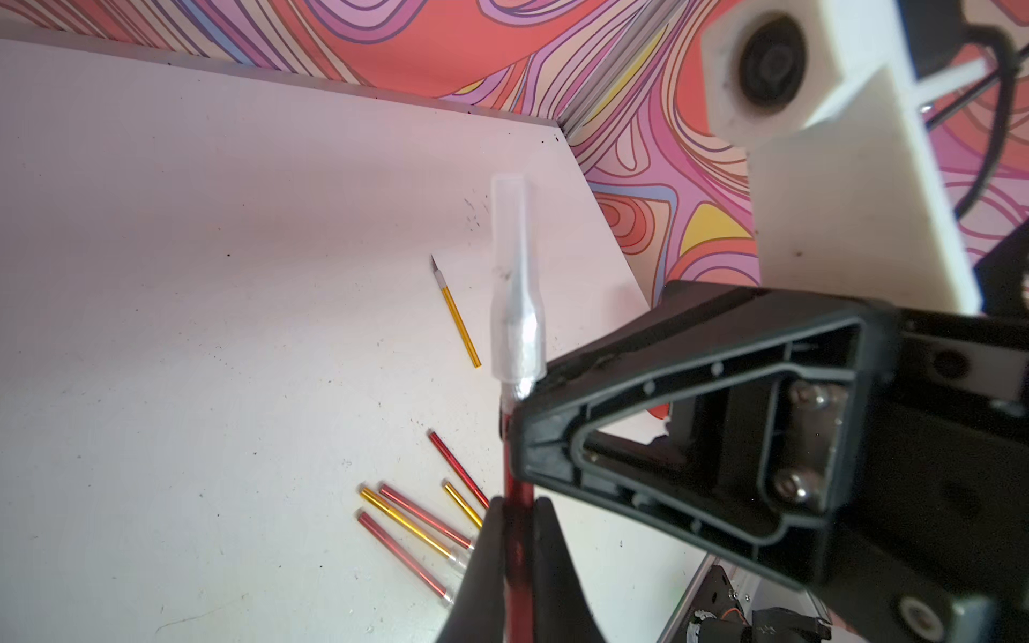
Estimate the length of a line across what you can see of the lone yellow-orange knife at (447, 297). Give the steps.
Physical span ~ 13.2 cm
Edges: (431, 258), (478, 367)
Span in the image = sqrt((478 - 431)**2 + (367 - 258)**2) = 119 px
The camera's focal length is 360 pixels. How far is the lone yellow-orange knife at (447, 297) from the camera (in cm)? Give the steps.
Depth = focal length * physical span / span in the image = 360 * 13.2 / 119 = 39.9 cm
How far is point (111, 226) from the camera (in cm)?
27.1
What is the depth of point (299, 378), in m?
0.303
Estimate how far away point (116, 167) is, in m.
0.287
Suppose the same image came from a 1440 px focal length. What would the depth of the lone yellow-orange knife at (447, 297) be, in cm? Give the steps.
Depth = focal length * physical span / span in the image = 1440 * 13.2 / 119 = 159.7 cm
